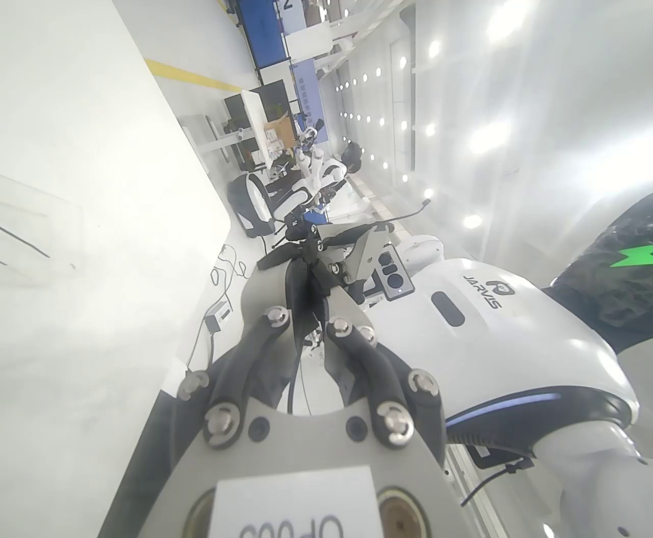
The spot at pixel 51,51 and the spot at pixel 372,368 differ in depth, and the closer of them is the spot at pixel 372,368.
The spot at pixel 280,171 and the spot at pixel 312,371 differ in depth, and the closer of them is the spot at pixel 312,371.
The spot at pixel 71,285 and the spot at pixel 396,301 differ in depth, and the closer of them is the spot at pixel 71,285.
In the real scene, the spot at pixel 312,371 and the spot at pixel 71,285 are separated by 35.9 centimetres, point to point.
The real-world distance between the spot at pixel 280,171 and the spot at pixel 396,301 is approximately 352.8 centimetres.
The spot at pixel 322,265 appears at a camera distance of 13.4 centimetres.
